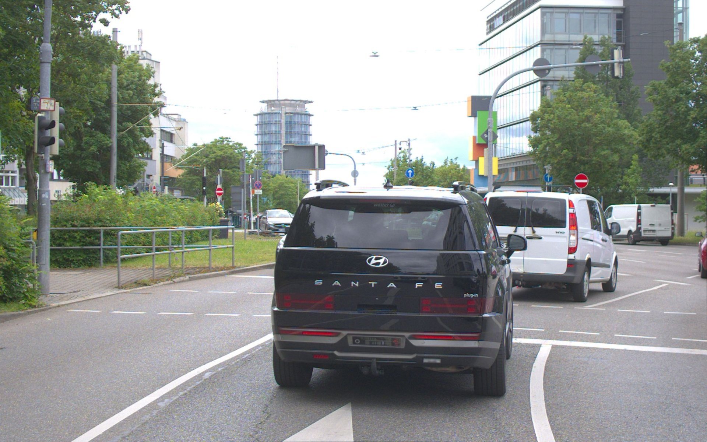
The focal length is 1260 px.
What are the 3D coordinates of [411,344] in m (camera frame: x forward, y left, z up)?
(9.13, -0.44, -0.92)

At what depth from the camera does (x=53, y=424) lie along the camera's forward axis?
29.6 ft

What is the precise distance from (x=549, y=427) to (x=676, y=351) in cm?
615

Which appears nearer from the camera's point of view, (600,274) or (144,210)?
(600,274)

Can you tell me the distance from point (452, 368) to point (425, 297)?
21.4 inches

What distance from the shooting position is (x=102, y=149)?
66.2 m

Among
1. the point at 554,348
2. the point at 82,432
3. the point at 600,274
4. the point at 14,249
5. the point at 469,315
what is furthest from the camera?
the point at 600,274

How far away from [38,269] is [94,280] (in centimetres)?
610

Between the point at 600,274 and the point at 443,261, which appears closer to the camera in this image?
the point at 443,261

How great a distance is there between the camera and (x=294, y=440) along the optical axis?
27.1 ft

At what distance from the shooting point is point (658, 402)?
10.5 meters

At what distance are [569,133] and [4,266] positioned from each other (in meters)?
59.1

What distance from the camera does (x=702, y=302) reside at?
75.1 ft

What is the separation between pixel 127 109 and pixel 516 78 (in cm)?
3214

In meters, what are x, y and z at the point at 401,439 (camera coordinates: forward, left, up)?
(8.43, -0.34, -1.48)

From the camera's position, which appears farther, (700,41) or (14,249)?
(700,41)

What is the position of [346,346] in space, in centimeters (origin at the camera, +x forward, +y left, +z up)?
(877, 3, -90)

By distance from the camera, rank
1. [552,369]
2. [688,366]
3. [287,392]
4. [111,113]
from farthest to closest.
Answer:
[111,113], [688,366], [552,369], [287,392]

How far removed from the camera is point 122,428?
8.66 meters

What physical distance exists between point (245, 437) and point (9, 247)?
985 centimetres

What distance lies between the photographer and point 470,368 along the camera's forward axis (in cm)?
905

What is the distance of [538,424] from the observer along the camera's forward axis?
358 inches

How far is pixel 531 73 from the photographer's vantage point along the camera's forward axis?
39147 millimetres
